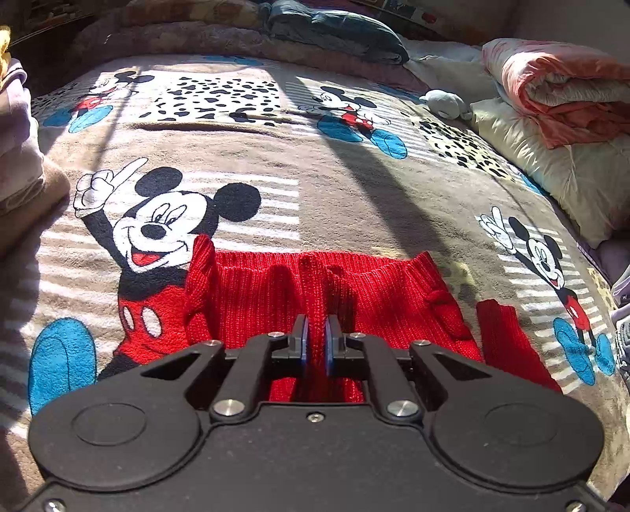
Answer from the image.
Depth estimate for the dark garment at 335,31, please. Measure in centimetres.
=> Approximately 86.3 cm.
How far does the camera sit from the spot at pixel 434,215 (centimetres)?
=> Approximately 40.8 cm.
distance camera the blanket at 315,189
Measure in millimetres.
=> Approximately 371 mm.
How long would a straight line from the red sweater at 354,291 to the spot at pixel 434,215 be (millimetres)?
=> Approximately 237 mm.
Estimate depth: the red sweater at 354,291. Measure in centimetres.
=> Approximately 24.0 cm.
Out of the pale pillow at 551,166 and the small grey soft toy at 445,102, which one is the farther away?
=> The small grey soft toy.
